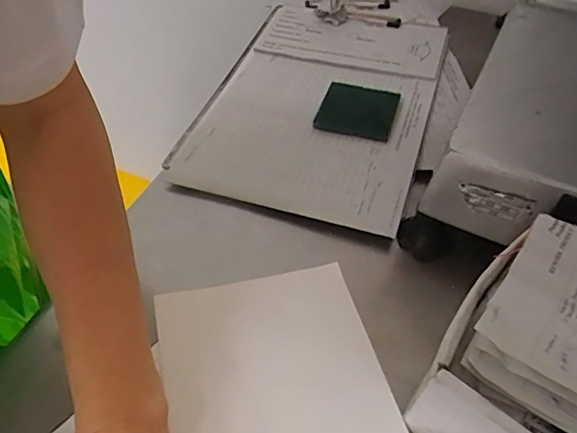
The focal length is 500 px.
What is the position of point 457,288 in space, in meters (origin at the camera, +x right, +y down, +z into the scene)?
(0.133, 0.057, 0.393)

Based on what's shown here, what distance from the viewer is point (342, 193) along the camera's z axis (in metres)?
0.44

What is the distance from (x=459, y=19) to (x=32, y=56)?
0.67 metres

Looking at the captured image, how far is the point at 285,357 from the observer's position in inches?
13.31

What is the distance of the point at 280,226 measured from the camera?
426 mm

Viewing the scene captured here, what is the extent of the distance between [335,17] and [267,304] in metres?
0.41

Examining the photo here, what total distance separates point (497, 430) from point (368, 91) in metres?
0.38

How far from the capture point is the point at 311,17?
2.115ft

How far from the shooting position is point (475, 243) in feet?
1.24

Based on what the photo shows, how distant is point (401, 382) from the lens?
345 mm

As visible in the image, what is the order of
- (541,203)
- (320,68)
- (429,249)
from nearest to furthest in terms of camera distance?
(541,203) → (429,249) → (320,68)

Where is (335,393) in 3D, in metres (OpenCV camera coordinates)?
(0.030, 0.114, 0.320)

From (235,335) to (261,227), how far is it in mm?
109

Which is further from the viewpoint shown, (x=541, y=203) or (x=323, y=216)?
(x=323, y=216)

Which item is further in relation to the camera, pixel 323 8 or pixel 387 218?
pixel 323 8

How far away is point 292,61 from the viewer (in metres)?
0.59

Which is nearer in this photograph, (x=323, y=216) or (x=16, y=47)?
(x=16, y=47)

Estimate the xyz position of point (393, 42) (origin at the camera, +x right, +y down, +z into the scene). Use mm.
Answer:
(126, -211, 606)

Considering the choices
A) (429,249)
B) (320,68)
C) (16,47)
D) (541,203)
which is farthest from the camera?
(320,68)

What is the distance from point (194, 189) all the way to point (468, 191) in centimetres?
23.5

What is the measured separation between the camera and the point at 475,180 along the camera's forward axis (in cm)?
34.2

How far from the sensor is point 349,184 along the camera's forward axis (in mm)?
442

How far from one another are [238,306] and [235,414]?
0.08 metres
